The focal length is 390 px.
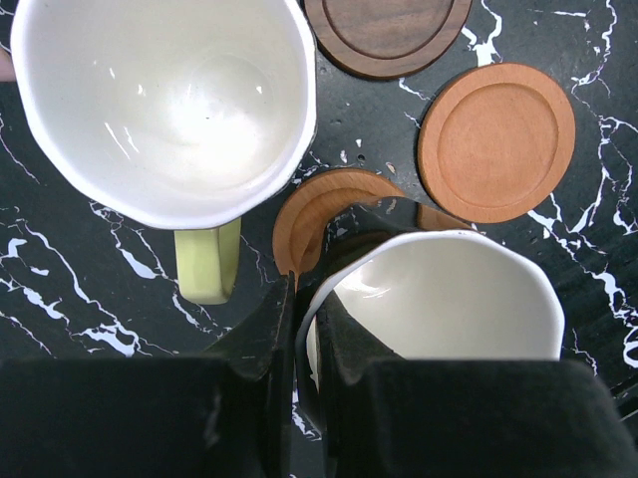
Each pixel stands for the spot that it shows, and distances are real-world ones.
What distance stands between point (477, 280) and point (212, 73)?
0.160 m

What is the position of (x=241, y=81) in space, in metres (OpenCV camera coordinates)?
(-0.036, -0.083, 0.202)

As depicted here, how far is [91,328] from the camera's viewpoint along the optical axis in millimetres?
261

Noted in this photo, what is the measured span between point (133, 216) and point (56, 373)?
90mm

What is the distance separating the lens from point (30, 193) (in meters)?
0.233

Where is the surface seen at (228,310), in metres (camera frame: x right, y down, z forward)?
(-0.055, 0.045, 0.258)

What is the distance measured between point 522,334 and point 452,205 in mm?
118

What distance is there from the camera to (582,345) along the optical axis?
270 millimetres

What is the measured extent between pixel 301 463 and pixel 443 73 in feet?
0.940

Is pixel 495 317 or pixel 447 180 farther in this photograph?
pixel 447 180

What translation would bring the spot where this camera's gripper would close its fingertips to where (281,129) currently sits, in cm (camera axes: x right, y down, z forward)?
(-1.3, -7.5, 4.8)

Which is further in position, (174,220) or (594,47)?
(594,47)

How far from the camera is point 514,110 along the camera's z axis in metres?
0.217

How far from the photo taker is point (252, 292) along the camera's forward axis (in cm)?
25.4

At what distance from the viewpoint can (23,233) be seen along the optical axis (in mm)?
241

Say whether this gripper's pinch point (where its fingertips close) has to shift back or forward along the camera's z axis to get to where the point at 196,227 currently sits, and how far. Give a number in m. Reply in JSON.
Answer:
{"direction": "back", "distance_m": 0.032}

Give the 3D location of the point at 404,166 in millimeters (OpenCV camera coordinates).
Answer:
(55, -44, 231)

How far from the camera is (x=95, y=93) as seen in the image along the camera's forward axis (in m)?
0.129

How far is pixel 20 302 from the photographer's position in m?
0.254

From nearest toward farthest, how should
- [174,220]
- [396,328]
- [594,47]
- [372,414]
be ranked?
1. [372,414]
2. [174,220]
3. [396,328]
4. [594,47]

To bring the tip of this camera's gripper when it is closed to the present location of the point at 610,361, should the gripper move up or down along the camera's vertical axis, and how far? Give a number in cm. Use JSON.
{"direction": "down", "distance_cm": 6.7}

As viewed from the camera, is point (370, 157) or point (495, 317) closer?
point (495, 317)

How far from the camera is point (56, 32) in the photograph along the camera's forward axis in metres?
0.108

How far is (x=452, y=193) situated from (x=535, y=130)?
0.189 ft

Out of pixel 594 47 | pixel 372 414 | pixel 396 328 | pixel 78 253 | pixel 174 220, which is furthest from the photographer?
pixel 78 253

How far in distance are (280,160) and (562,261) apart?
220mm

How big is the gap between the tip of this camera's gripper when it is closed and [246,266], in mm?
107
